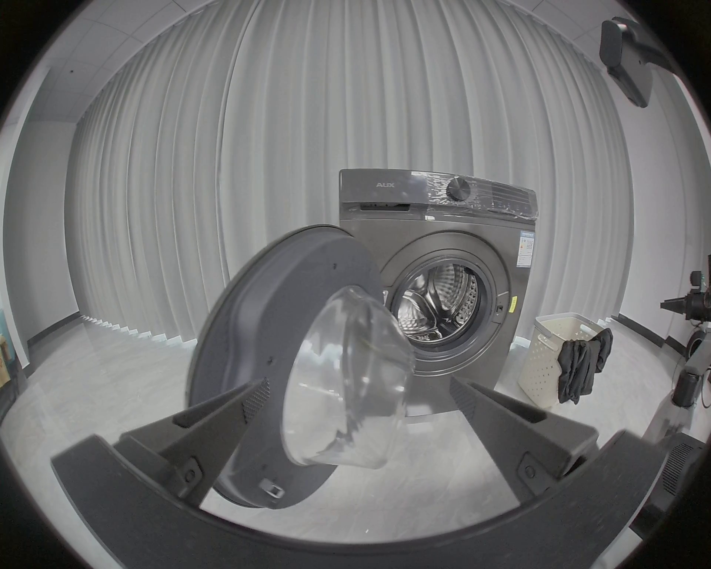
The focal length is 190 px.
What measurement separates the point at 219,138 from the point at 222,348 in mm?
1146

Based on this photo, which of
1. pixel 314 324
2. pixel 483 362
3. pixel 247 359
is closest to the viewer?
pixel 247 359

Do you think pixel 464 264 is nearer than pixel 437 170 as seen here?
Yes

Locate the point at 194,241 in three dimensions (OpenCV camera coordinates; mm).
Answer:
(-907, -238, 876)

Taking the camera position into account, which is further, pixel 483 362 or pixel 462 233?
pixel 483 362

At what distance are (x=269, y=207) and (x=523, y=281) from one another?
1058 mm

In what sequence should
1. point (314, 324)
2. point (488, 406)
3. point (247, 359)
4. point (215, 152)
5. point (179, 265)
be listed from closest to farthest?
point (488, 406), point (247, 359), point (314, 324), point (215, 152), point (179, 265)

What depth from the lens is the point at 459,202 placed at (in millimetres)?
429

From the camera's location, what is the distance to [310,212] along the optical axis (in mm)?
839

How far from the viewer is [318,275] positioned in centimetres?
20.5

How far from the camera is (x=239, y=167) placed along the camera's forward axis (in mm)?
761

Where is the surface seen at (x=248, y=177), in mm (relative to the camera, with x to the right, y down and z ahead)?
(-511, -509, 779)

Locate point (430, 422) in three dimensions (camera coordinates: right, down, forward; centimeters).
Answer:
(29.7, 55.0, 62.6)

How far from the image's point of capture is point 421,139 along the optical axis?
0.80 m

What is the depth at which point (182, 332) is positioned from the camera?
1.03 metres

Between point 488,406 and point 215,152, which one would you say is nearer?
point 488,406

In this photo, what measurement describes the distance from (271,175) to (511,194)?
3.095 feet

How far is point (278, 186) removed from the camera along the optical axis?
79.5cm

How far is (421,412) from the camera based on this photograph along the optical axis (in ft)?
2.12

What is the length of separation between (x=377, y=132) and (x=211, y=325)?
104.4 cm

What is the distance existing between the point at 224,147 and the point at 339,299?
1059mm

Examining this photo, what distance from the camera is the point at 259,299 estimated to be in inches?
5.65

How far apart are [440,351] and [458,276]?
0.25 metres
